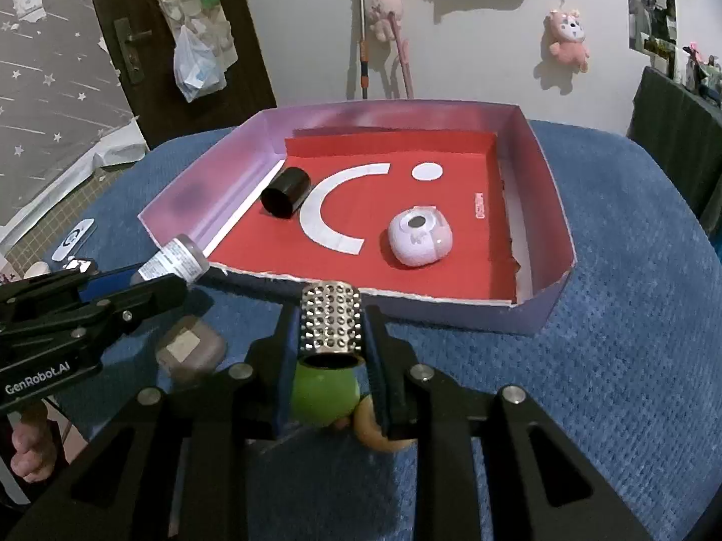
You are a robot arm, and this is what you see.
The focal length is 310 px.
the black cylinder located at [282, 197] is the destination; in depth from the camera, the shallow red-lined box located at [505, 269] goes farther
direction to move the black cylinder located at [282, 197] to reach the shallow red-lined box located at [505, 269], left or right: right
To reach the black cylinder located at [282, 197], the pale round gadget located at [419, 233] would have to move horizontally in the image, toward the left.
